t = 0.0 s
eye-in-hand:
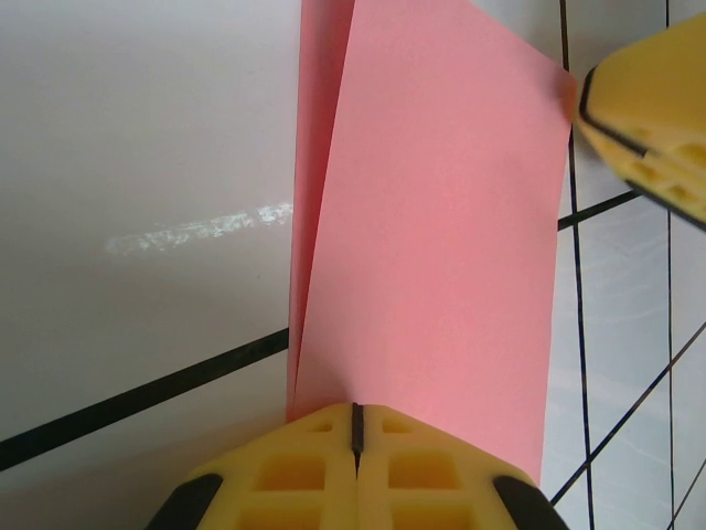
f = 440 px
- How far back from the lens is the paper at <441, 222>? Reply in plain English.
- About 10.9 cm from the camera.
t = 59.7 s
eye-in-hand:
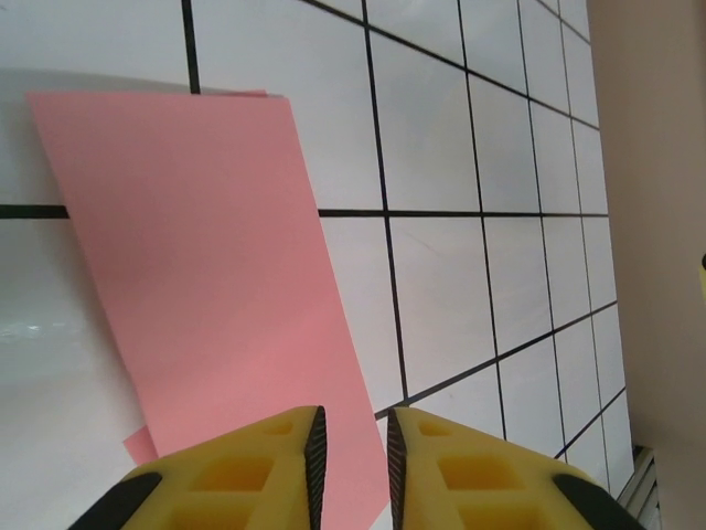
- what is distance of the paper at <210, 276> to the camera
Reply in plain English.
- The camera is 16.0 cm from the paper at <210, 276>.
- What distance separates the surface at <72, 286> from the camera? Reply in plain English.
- Approximately 12.9 cm.
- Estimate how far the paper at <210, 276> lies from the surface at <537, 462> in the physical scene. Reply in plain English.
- Roughly 12.6 cm in a straight line.
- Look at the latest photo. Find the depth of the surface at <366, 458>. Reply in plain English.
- Around 20.8 cm.
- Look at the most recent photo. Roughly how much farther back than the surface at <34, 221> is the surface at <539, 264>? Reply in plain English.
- My estimate is 23.9 cm.
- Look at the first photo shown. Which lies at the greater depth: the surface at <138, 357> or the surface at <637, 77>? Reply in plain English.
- The surface at <637, 77> is the farther one.
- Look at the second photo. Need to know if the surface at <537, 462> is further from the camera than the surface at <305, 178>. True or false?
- False.
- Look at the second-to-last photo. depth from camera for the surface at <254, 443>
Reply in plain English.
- Maybe 7.4 cm.
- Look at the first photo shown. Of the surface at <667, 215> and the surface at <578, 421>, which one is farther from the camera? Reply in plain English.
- The surface at <667, 215>, it's more distant.
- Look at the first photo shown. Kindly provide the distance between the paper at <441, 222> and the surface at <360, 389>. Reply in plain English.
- I get 4.5 cm.
